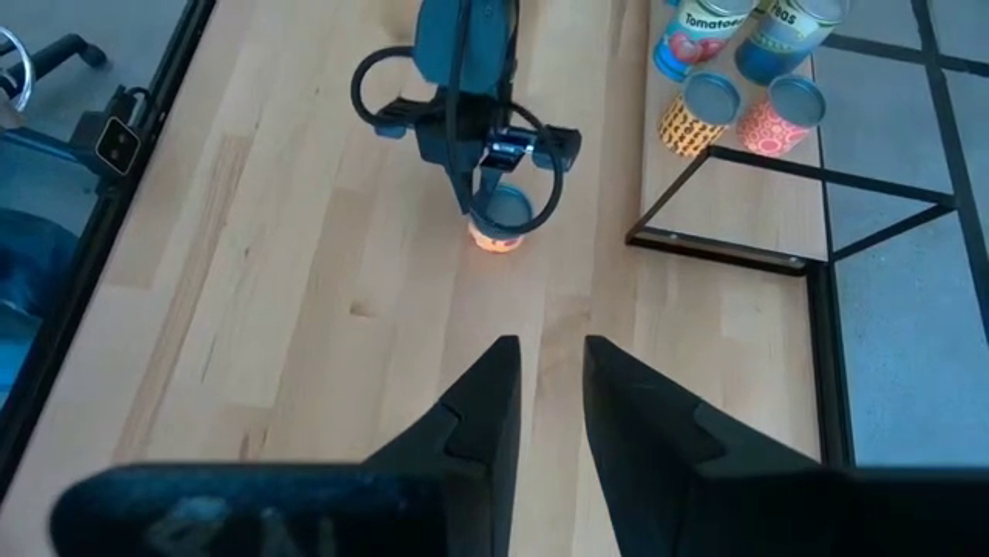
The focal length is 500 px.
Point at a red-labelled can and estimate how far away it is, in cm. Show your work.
Location: (781, 118)
Opposite edges: (763, 99), (803, 138)
Size in pixels = √((803 − 763)² + (138 − 99)²) = 56 px
Physical size ≈ 5.8 cm
Distance = focal length × physical size ÷ size in pixels = 500 × 5.8 ÷ 56 = 51.8 cm
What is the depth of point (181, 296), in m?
0.471
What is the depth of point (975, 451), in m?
1.386
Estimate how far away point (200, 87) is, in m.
0.544
